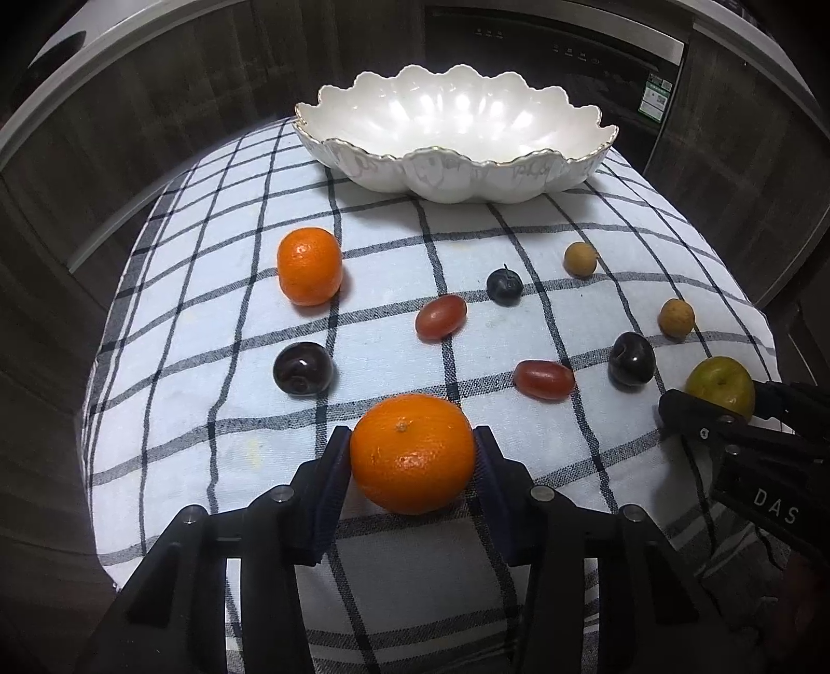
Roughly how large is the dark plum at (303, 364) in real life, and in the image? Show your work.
Actual size ≈ 2.5 cm
Opposite edges: (303, 341), (303, 395)
Apparent size = 395 - 341 = 54 px
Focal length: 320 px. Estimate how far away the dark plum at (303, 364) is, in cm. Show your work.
Depth = focal length · actual size / apparent size = 320 · 2.5 / 54 = 14.8 cm
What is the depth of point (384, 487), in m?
0.094
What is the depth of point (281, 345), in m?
0.167
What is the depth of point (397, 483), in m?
0.092
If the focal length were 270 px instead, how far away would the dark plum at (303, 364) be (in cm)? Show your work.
Depth = focal length · actual size / apparent size = 270 · 2.5 / 54 = 12.5 cm
